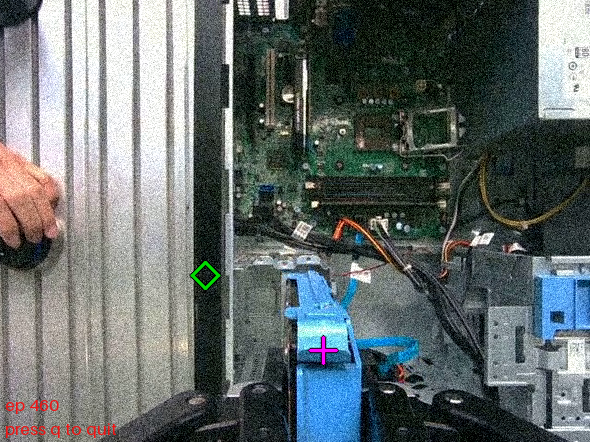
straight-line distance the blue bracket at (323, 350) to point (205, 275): 15.6 cm
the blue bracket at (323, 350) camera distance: 11.9 cm
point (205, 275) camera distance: 25.7 cm
